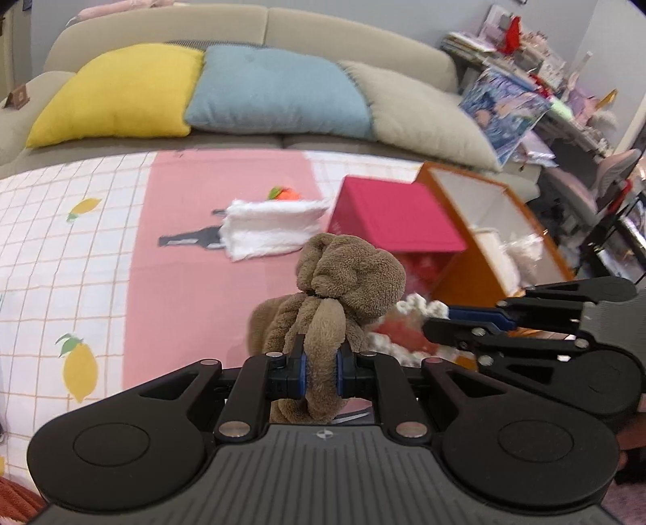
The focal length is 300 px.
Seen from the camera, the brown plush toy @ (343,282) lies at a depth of 0.157 metres.
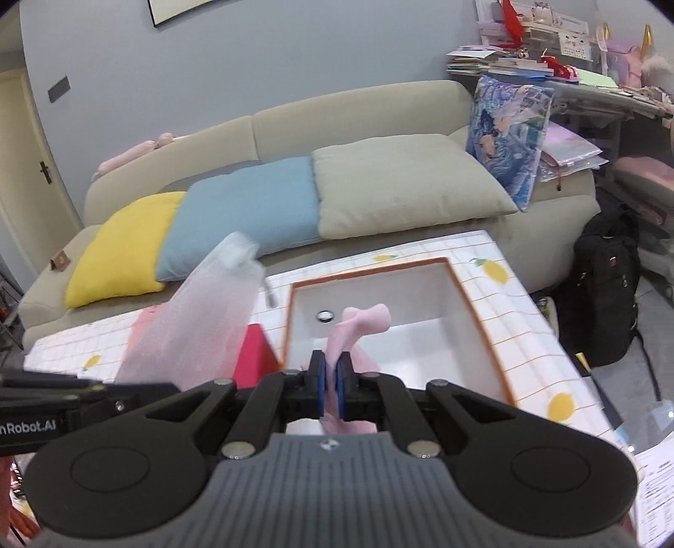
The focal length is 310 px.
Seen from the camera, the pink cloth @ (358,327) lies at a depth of 0.141 metres.
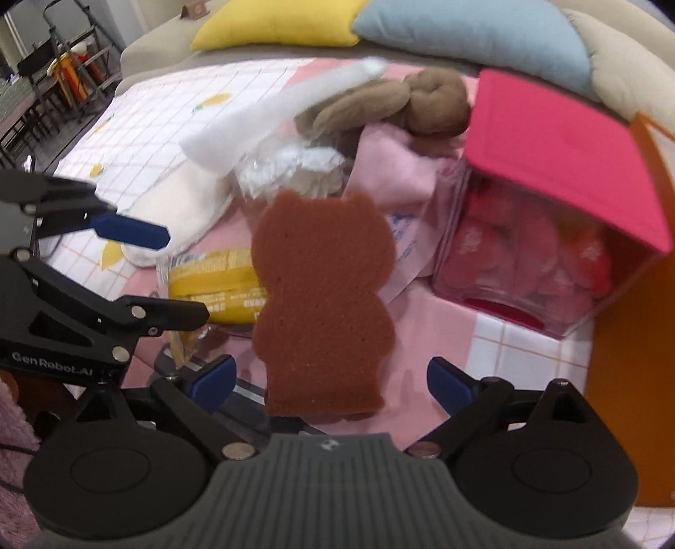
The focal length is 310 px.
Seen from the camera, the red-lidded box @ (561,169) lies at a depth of 0.107 metres.
